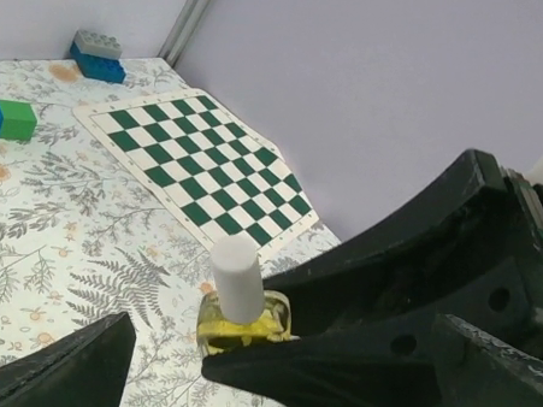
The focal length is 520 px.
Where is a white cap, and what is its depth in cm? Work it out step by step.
Pixel: (235, 249)
Edges: (215, 282), (260, 277)
Size in the image = sqrt((260 - 215)^2 + (282 - 277)^2) = 45 px
True size: about 1.5 cm
Depth = focal length * true size / size in the image = 520 * 1.5 / 45 = 17.3 cm
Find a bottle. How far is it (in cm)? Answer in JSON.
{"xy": [242, 312], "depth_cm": 17.8}
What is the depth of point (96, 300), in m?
0.54
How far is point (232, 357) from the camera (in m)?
0.19
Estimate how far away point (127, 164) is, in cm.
70.7
